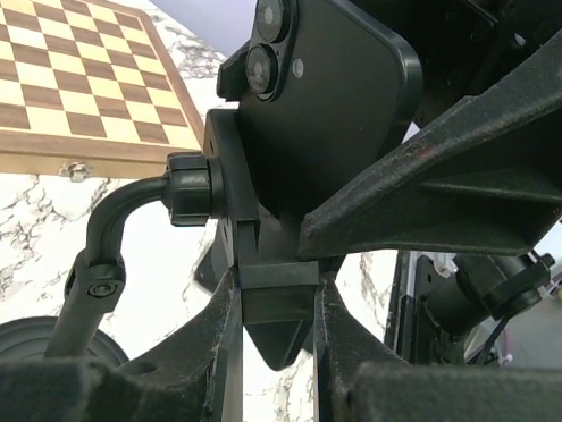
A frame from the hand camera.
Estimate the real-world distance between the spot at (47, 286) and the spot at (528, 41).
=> 32.0 centimetres
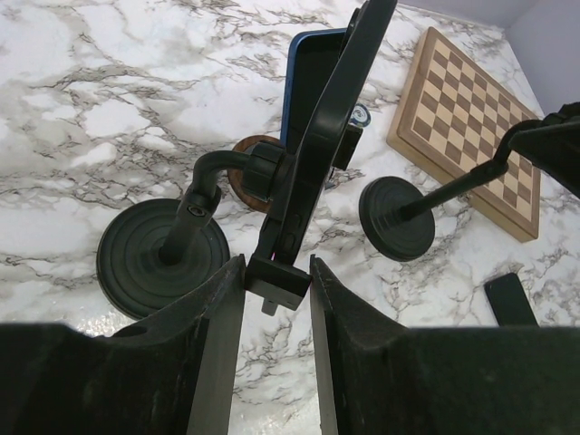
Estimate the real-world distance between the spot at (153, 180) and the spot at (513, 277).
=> 49.9 centimetres
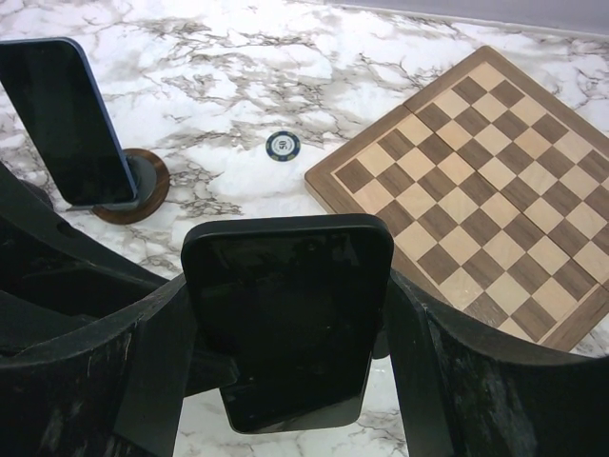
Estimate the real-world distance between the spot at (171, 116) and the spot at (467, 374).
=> 46.4 centimetres
